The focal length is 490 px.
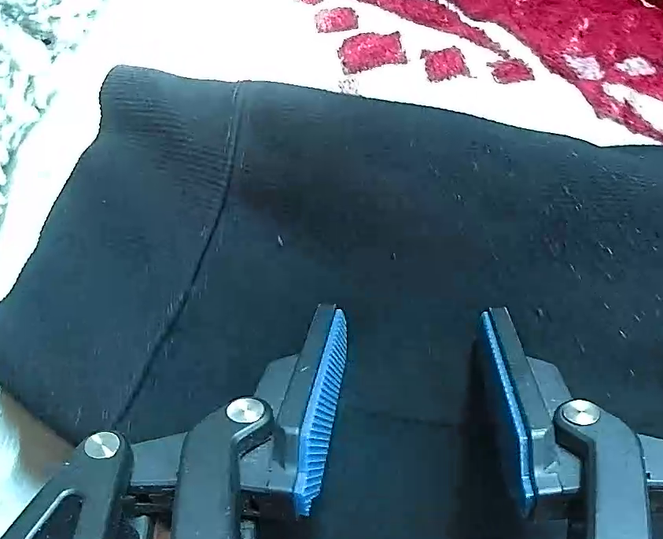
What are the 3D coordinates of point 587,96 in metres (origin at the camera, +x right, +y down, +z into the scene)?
(0.104, -0.070, 0.168)

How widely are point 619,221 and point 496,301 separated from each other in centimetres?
4.5

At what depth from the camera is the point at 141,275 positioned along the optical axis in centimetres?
12.0

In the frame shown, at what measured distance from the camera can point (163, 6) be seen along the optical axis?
184 mm

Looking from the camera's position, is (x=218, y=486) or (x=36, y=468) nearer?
(x=218, y=486)

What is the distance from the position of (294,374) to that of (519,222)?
0.240 feet

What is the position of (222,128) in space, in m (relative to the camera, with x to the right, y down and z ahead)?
(-0.033, -0.040, 0.137)

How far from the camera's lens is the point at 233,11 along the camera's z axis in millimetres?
210

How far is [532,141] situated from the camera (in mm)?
132

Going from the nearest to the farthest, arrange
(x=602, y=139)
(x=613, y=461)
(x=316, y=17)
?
(x=613, y=461), (x=602, y=139), (x=316, y=17)

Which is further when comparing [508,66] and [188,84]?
[508,66]

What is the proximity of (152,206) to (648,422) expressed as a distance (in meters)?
0.147

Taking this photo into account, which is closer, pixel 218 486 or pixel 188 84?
pixel 218 486

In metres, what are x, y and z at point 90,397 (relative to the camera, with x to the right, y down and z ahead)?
(-0.057, 0.031, 0.101)

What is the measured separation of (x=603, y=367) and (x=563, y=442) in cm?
4.9

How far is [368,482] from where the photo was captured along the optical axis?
105 millimetres

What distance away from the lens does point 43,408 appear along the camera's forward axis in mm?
97

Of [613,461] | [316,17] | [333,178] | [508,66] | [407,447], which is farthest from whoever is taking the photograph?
[316,17]

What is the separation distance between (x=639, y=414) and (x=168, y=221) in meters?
0.136

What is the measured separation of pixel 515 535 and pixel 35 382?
118 mm

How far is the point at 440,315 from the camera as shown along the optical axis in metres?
0.119

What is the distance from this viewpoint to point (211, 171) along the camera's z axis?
133 millimetres

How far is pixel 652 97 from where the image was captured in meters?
0.160
